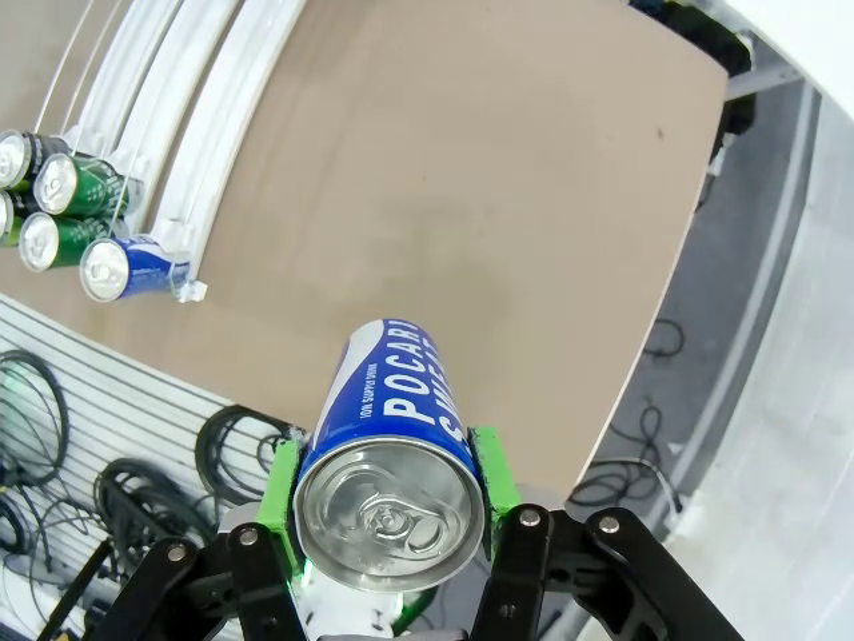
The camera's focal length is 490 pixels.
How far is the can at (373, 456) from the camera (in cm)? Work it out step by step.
Physical span ≈ 4.2 cm
Endpoints: (304, 456), (474, 456)
Span in the image = 474 − 304 = 170 px
Distance = focal length × physical span / span in the image = 490 × 4.2 / 170 = 12.1 cm
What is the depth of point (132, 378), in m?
0.635
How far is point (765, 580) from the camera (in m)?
1.042
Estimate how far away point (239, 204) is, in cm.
46.6
